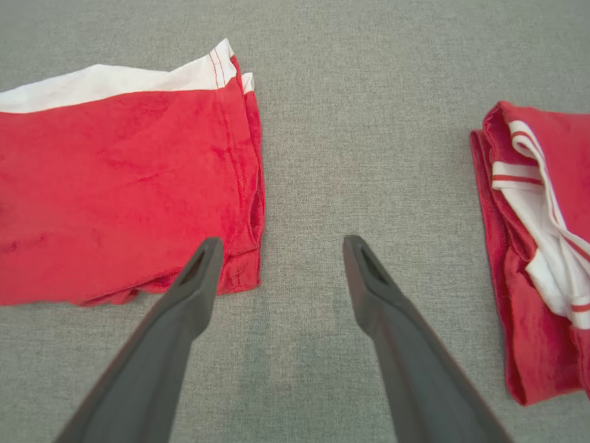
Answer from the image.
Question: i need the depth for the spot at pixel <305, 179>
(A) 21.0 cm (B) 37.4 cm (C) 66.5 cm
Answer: A

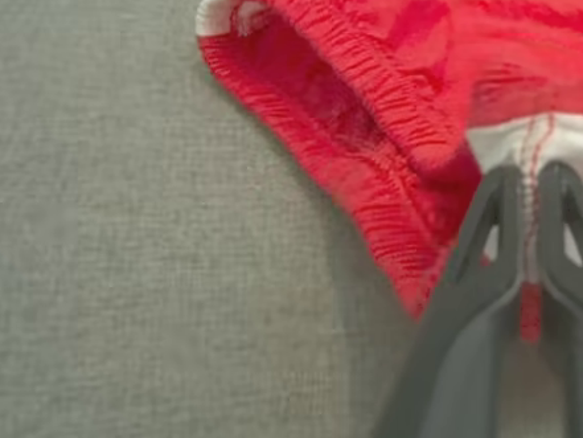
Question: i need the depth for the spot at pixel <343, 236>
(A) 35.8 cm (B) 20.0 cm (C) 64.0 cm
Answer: B

